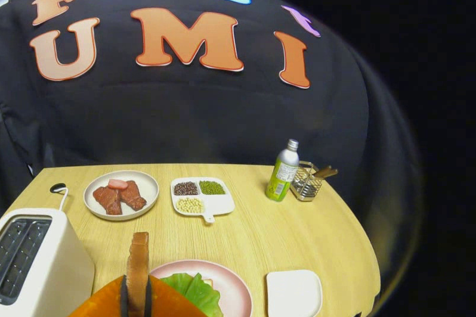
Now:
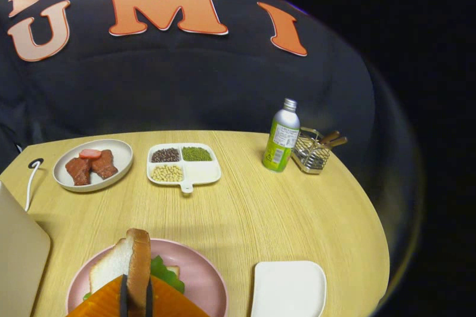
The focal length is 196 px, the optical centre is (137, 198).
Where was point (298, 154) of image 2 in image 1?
[295, 185]
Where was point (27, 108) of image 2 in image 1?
[42, 129]
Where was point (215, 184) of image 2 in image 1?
[230, 214]
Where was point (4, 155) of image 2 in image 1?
[16, 175]
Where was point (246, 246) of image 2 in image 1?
[258, 261]
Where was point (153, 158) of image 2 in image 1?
[176, 191]
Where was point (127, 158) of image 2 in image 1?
[153, 190]
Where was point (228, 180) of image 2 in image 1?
[239, 209]
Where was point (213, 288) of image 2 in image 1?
[241, 295]
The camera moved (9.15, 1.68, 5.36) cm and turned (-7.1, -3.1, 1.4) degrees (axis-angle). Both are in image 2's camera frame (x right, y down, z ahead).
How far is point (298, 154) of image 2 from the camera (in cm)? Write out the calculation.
In image 1: (295, 185)
Lens distortion: too large to triangulate
Depth by eye ≈ 36.4 cm
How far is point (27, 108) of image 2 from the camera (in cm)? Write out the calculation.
In image 1: (42, 129)
Lens distortion: too large to triangulate
Depth by eye ≈ 71.1 cm
